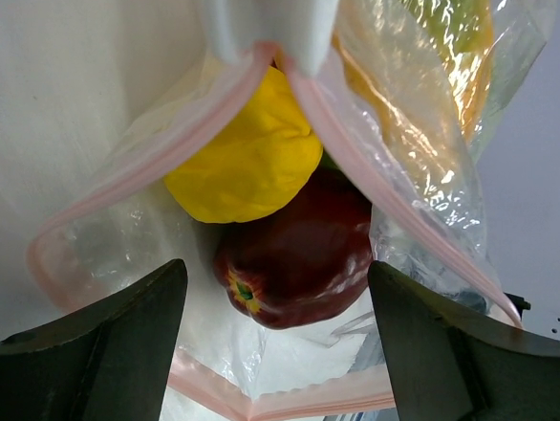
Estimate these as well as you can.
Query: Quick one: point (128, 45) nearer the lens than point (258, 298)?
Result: yes
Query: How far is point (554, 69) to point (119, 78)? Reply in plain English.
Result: I'd say 69.9 cm.
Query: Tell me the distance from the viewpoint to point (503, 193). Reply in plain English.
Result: Point (503, 193) sits about 71.2 cm away.
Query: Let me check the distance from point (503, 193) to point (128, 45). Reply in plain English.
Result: The distance is about 75.4 cm.
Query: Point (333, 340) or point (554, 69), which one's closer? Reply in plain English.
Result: Point (333, 340) is closest.
